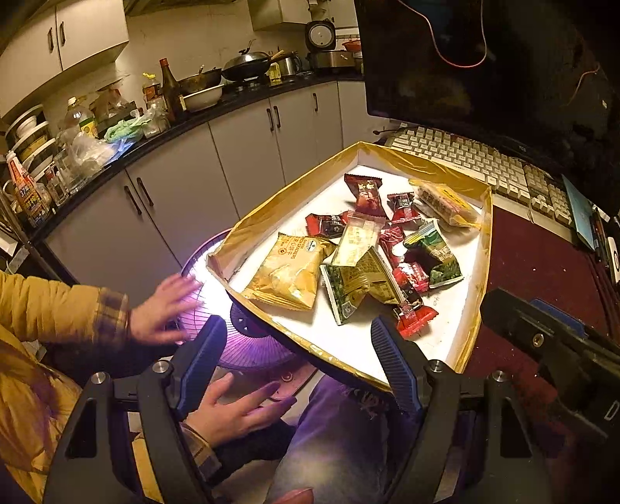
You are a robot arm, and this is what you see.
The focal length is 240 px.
1. What's the camera depth reading for the gold-rimmed tray at (486, 248)? (in meters) Just the number.
0.185
2. What's the length of the vector from the point at (197, 64) to the gold-rimmed tray at (486, 248)? (in meters) Just the number.
1.647
3. As seen in the photo, which lies farther from the camera: the point at (316, 232) or the point at (107, 174)?
point at (107, 174)
4. Nearer to camera: the point at (197, 64), or the point at (331, 457)?
point at (331, 457)
5. Estimate how far from the lens the point at (216, 411) is. (in meters) Just the number.
0.249
6. Which is at less depth: the point at (384, 309) or the point at (323, 444)?
point at (384, 309)
